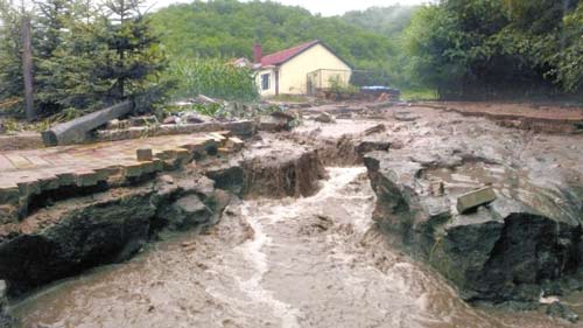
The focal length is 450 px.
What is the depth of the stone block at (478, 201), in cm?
431.1
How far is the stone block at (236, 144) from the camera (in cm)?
730.9
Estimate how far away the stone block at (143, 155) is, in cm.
512.1
